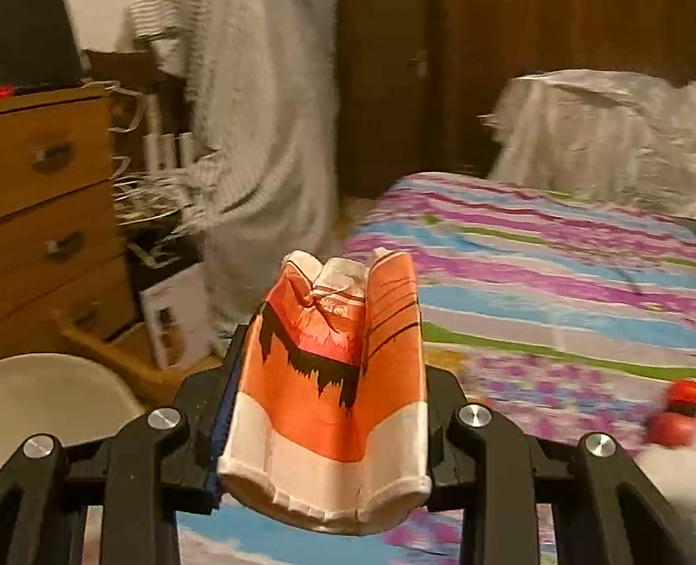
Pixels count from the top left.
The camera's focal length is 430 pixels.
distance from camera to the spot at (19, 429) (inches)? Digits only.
13.2
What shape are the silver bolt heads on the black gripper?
Round
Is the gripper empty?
No, it is holding an orange and white item.
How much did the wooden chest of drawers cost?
I can't tell the price of the chest of drawers from the photo.
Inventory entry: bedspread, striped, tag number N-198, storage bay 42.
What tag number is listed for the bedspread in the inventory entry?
The tag number listed for the bedspread is N-198.
